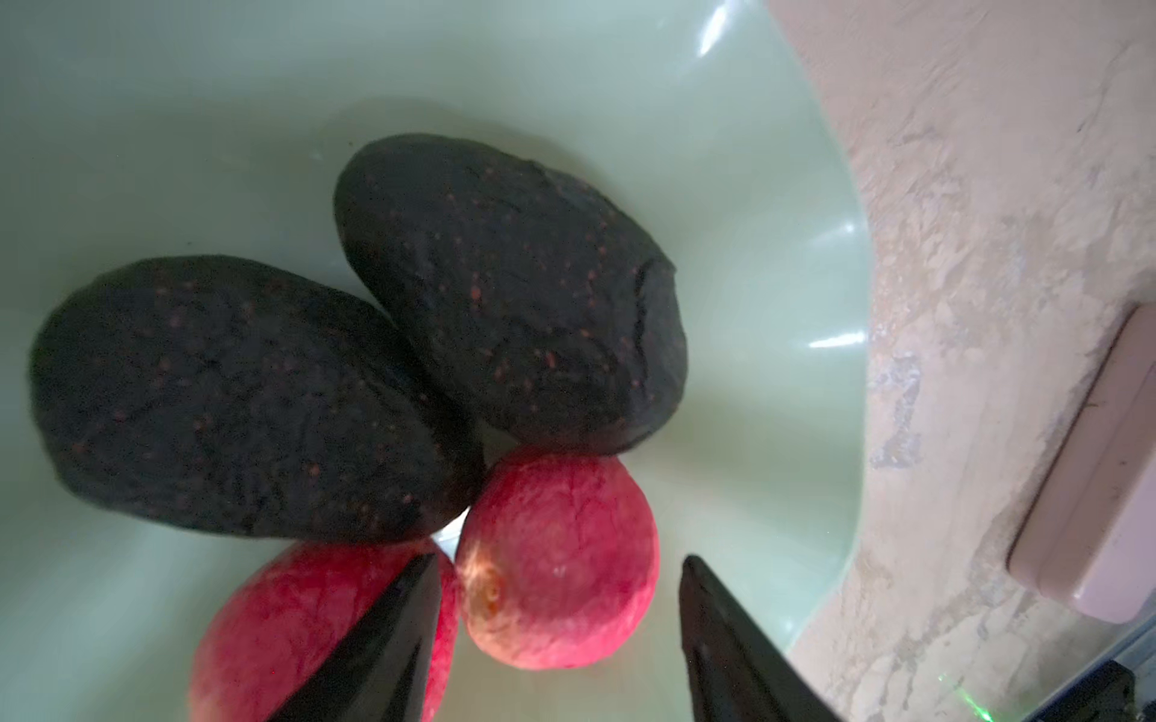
Assuming the axes x right, y down, z forward, what is the location of the dark avocado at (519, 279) in millimetres relative to the camera?
Answer:
(-7, -13, 81)
Camera-frame coordinates of the red apple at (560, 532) (x right, y down, z forward), in millimetres?
Answer:
(1, 40, 95)
